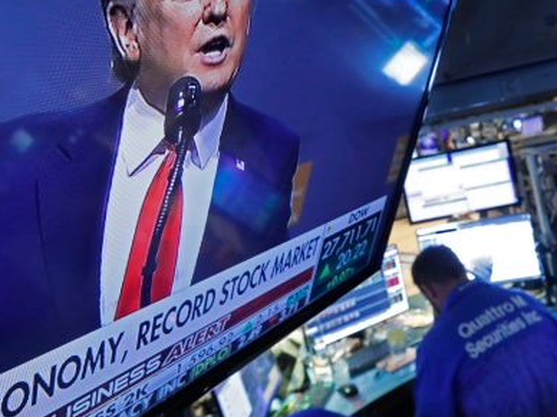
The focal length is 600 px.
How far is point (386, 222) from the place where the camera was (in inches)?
69.7

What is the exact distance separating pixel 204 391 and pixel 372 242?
28.5 inches

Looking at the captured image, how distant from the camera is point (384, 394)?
8.25 feet

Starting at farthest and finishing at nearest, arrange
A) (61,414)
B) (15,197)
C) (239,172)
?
(239,172)
(61,414)
(15,197)

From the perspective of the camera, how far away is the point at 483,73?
8.14ft

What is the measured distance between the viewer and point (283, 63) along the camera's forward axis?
106cm

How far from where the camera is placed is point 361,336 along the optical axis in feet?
9.62

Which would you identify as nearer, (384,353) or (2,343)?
(2,343)

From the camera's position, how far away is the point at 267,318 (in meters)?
1.33

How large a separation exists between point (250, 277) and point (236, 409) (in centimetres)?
90

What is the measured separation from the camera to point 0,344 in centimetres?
74

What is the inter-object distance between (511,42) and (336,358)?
1575 mm

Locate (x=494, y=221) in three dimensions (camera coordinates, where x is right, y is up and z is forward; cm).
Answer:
(113, -7, 313)

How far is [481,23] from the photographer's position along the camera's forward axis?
2.40 metres

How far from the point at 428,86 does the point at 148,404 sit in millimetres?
1095

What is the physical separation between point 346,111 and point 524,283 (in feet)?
7.71

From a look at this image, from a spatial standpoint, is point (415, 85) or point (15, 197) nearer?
point (15, 197)

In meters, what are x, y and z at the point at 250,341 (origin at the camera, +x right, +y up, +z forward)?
(-0.06, -0.29, 1.30)

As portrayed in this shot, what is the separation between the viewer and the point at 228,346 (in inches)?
48.2

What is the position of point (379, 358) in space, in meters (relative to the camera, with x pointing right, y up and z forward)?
(0.46, -0.69, 2.77)

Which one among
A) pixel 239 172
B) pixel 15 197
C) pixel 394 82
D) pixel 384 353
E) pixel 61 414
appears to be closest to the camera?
pixel 15 197

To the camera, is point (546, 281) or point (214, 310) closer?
point (214, 310)

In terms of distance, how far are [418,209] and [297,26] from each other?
244 centimetres
